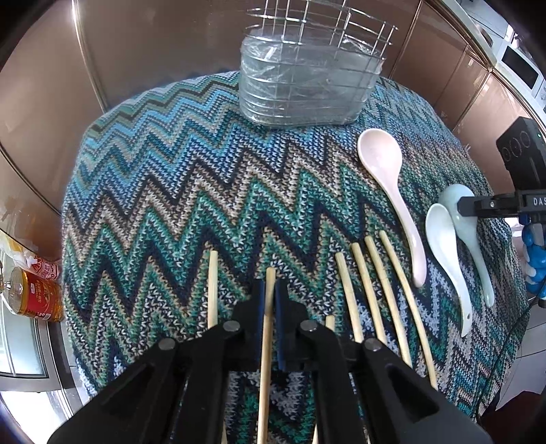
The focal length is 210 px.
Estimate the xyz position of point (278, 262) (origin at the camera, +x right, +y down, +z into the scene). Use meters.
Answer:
(0.005, 0.021, 0.133)

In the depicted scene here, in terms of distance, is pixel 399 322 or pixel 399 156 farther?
pixel 399 156

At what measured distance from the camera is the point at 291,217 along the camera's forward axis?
0.484 feet

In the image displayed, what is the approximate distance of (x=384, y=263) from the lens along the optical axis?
13.9 cm

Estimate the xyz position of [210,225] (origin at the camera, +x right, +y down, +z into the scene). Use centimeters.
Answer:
(-4.1, -0.3, 13.9)

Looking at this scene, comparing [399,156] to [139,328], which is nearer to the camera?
[139,328]

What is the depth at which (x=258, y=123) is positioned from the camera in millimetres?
186

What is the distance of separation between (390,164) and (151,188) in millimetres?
212

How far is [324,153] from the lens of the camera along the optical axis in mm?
179

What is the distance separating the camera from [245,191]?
153 millimetres

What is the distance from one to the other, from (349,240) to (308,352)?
0.312ft

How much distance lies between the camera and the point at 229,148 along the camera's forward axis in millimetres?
170

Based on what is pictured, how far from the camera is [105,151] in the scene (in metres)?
0.156

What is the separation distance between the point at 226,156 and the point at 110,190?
10.7cm

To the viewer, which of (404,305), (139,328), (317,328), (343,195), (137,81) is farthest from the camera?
(137,81)

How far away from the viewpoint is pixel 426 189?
0.181 metres

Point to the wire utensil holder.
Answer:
(307, 75)

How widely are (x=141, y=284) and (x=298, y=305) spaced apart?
10.0 centimetres
